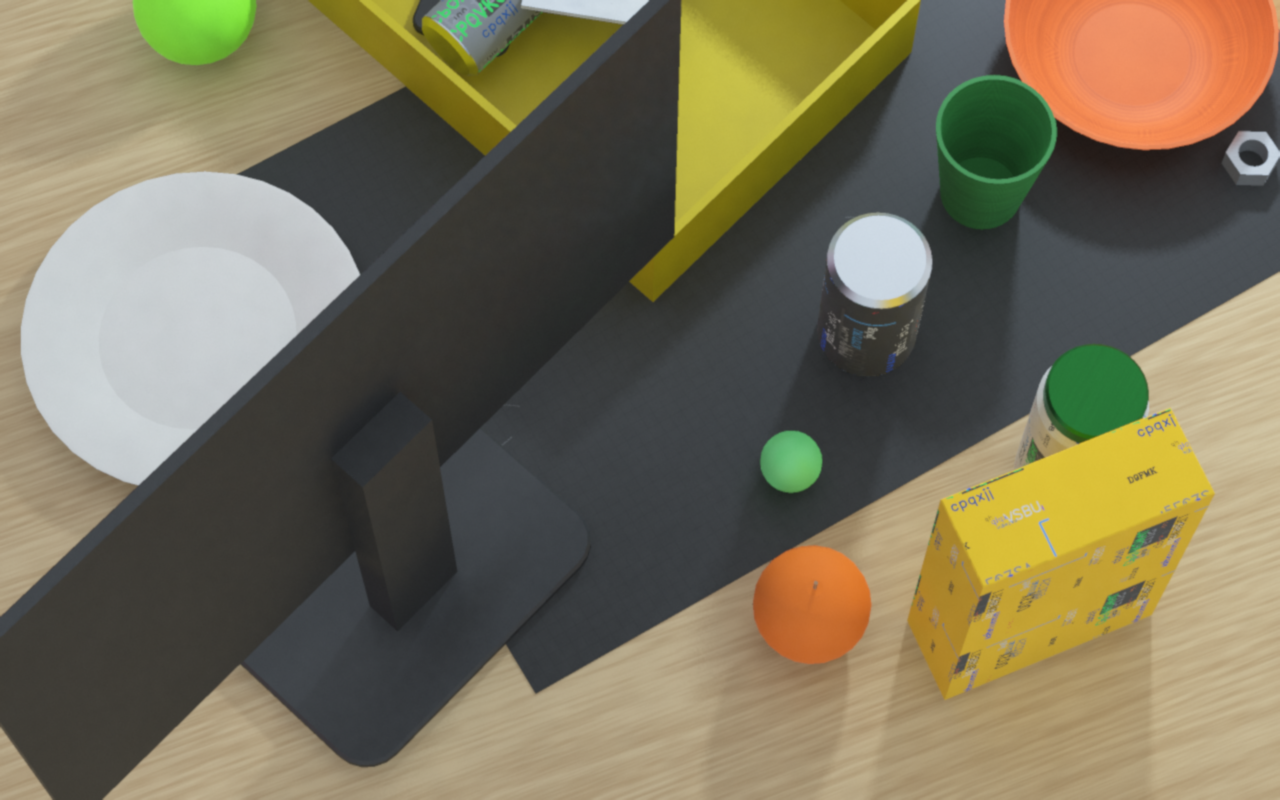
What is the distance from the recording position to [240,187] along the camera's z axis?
2.065 m

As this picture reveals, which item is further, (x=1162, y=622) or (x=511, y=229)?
(x=1162, y=622)

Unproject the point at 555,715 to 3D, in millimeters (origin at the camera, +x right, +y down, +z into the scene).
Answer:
(-54, 200, 1950)

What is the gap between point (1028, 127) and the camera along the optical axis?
2.034 meters

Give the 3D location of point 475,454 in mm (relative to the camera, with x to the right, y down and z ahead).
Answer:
(-107, 36, 2003)

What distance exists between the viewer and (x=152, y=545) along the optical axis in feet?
5.224

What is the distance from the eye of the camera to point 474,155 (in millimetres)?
2094

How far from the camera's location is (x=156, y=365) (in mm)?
2032

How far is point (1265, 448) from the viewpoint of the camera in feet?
6.619

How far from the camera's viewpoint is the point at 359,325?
63.44 inches

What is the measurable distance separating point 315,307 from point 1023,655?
52.0 cm

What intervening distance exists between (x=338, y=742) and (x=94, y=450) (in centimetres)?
25.4

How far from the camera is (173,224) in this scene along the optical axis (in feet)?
6.770

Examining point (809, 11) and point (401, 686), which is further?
point (809, 11)

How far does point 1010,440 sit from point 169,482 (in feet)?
2.203

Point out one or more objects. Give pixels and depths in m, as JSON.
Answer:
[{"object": "plate", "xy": [170, 310], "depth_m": 2.047}, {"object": "ball", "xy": [791, 461], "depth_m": 1.971}]

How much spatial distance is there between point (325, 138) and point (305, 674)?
38.3 cm

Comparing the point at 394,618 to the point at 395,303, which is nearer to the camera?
the point at 395,303
